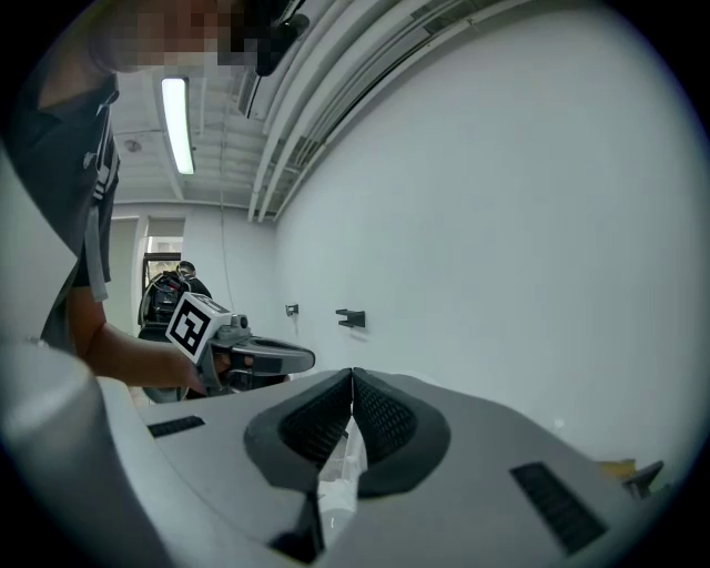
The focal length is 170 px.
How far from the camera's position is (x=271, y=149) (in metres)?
1.131

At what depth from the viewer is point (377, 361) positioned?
0.835m

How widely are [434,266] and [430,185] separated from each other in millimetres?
331

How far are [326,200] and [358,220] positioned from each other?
487 mm

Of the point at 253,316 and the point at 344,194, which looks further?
the point at 253,316

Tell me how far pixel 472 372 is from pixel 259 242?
2.886 metres

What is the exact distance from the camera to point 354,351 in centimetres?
98.9

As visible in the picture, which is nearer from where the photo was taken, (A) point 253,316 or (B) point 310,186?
(B) point 310,186

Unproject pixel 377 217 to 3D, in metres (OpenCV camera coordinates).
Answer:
(0.115, -0.338, 0.827)

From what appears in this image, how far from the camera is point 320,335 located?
4.405ft

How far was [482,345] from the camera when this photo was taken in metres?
0.455

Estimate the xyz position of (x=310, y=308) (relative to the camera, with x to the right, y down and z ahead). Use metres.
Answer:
(-0.407, 0.228, 1.473)

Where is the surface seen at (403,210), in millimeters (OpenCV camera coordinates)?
(215, -330, 703)

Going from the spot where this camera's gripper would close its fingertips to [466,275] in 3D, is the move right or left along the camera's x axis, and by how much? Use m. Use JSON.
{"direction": "right", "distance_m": 0.380}

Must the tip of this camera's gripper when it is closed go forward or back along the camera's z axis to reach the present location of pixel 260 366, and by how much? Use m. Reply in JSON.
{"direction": "forward", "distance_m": 0.066}

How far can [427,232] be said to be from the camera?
61.6cm

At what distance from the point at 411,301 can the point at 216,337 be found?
2.154 feet

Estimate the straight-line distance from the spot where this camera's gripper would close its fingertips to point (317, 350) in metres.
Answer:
1.415

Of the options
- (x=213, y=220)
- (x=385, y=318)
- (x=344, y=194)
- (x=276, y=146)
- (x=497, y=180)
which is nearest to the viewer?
(x=497, y=180)

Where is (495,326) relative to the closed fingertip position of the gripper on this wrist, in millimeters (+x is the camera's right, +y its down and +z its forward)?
(442, 81, 319)

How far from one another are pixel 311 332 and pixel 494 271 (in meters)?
1.424

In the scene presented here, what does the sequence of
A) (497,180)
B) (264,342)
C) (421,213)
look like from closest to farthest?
(264,342)
(497,180)
(421,213)

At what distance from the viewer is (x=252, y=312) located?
2.259 meters

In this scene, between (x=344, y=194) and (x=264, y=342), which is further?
(x=344, y=194)

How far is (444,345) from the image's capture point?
22.18 inches

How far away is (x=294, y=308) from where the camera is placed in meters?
1.750

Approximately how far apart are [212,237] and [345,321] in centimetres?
244.3
